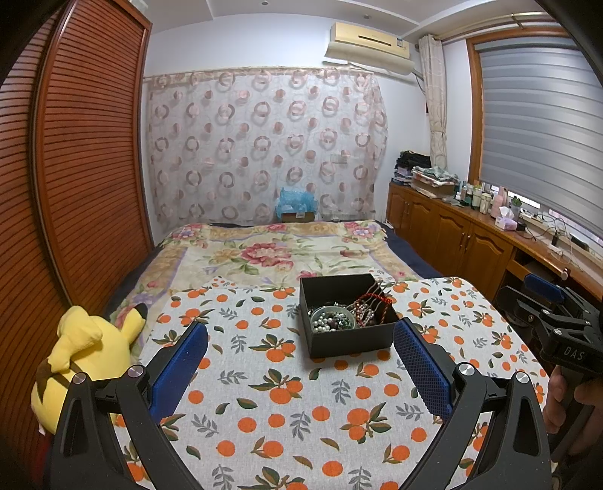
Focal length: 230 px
Judging by eye, the spot at [139, 160] is 96.5 cm from the camera.
Relative to the spot at [390, 331], the spot at [494, 256] is further back by 76.3 cm.
From where the picture was taken, the spot at [357, 174] is about 213.4 cm away.
In this image, the depth of the spot at [368, 181] is roughly 217.2 cm.
